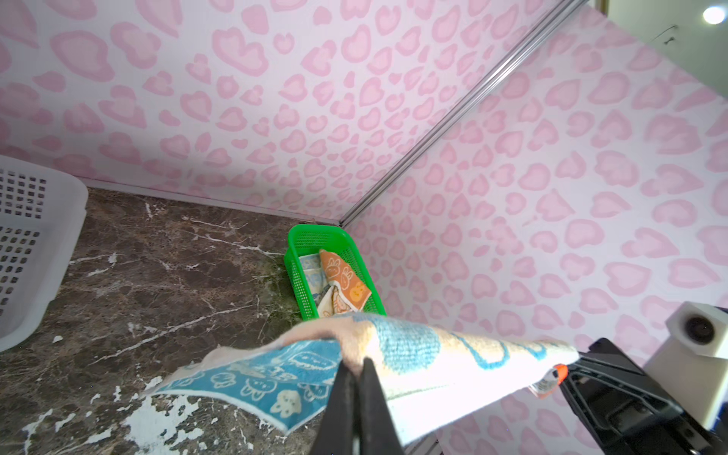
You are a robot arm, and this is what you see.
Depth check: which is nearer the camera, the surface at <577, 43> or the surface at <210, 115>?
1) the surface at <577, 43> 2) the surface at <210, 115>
2) the surface at <210, 115>

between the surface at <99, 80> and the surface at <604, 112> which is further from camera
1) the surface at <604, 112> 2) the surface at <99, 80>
1) the surface at <604, 112>

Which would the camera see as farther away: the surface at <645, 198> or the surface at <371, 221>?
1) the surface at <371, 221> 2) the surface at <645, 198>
1) the surface at <371, 221>

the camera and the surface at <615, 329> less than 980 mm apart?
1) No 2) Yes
2) Yes

